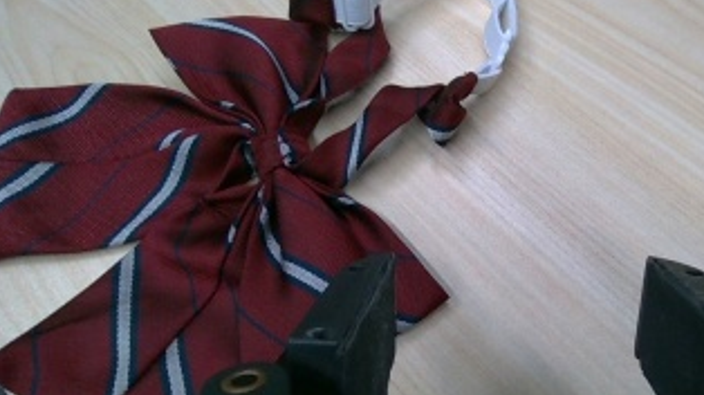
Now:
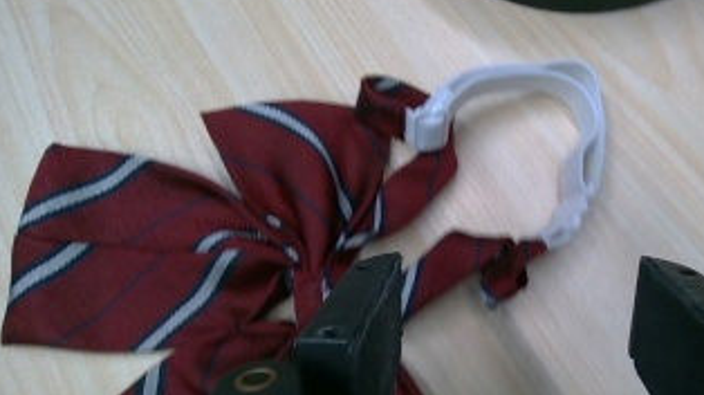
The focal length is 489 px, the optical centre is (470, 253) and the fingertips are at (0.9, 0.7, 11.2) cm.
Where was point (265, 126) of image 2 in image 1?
[210, 35]
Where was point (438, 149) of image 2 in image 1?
[367, 27]
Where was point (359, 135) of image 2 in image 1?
[298, 33]
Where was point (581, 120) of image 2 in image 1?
out of view
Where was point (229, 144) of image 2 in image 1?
[179, 53]
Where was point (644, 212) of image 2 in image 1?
[564, 57]
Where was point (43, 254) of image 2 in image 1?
[12, 173]
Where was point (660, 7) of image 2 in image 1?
out of view
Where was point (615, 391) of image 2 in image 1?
[572, 199]
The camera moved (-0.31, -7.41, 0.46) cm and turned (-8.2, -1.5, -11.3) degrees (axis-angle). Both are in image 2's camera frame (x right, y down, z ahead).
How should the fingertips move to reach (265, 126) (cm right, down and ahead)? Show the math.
Same point in image 1: (210, 35)
Lens distortion: small
With the camera's turn undone = (210, 35) rotated by (8.2, 1.5, 11.3) degrees = (263, -102)
Disparity in y = -102 − 126 = -228 px
Pixels from centre = -102 − 253 = -355 px
Depth = (focal length × move down − pixels from centre × move ahead) / disparity = (489 × (-7.41) − (-355) × 0.46) / (-228) = (-3623.49 − (-163.3)) / (-228) = -3460.19 / (-228) = 15.2 cm
Right of the camera = (x − centre x) × depth / focal length = (265 − 470) × 15.2 / 489 = -6.4 cm
Down from the camera = (y − centre y) × depth / focal length = (126 − 253) × 15.2 / 489 = -3.9 cm
From the fingertips = (right, down, depth) − fingertips = (-6.4, -3.9, 15.2) − (0.9, 0.7, 11.2) = (-7.3, -4.6, 4.0) cm
Between the fingers? no
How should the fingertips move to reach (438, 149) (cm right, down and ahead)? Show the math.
Same point in image 1: (367, 27)
Lens distortion: small
With the camera's turn undone = (367, 27) rotated by (8.2, 1.5, 11.3) degrees = (429, -79)
Disparity in y = -79 − 149 = -228 px
Pixels from centre = -79 − 253 = -332 px
Depth = (focal length × move down − pixels from centre × move ahead) / disparity = (489 × (-7.41) − (-332) × 0.46) / (-228) = (-3623.49 − (-152.72)) / (-228) = -3470.77 / (-228) = 15.2 cm
Right of the camera = (x − centre x) × depth / focal length = (438 − 470) × 15.2 / 489 = -1.0 cm
Down from the camera = (y − centre y) × depth / focal length = (149 − 253) × 15.2 / 489 = -3.2 cm
From the fingertips = (right, down, depth) − fingertips = (-1.0, -3.2, 15.2) − (0.9, 0.7, 11.2) = (-1.9, -3.9, 4.0) cm
Between the fingers? no
